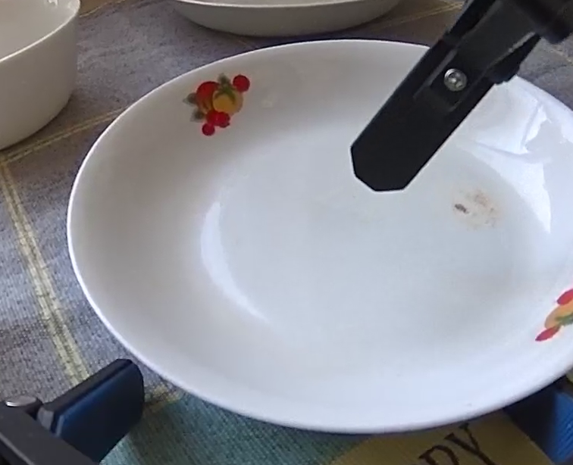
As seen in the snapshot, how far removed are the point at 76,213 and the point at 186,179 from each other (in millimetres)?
55

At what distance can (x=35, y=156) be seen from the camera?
0.808ft

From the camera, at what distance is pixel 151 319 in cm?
14.7

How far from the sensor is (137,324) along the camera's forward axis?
140 mm

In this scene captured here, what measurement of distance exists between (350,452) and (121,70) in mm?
245

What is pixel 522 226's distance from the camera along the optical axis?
18.9 centimetres

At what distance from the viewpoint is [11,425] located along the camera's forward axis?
88 mm

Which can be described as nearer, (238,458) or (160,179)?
(238,458)

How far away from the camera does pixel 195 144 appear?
0.22 meters

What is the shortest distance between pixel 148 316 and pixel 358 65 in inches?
5.82

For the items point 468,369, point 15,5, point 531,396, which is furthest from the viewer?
point 15,5

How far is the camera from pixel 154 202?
0.19 meters

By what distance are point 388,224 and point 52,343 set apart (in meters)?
0.12

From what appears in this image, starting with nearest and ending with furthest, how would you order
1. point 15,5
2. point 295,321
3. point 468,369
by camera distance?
point 468,369 < point 295,321 < point 15,5

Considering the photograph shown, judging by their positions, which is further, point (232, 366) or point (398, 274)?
point (398, 274)

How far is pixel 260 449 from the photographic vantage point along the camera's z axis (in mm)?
140

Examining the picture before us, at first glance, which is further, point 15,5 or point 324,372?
point 15,5

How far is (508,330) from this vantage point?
0.15 meters

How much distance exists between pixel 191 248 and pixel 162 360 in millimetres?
65

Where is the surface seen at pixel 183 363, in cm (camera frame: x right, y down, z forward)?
(-2.5, 3.1, 13.1)

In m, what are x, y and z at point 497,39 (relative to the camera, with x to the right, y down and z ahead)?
(0.045, -0.042, 0.111)

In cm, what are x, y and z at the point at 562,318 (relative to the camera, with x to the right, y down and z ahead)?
(7.5, 2.4, 14.1)

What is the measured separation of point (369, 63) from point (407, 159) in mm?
107
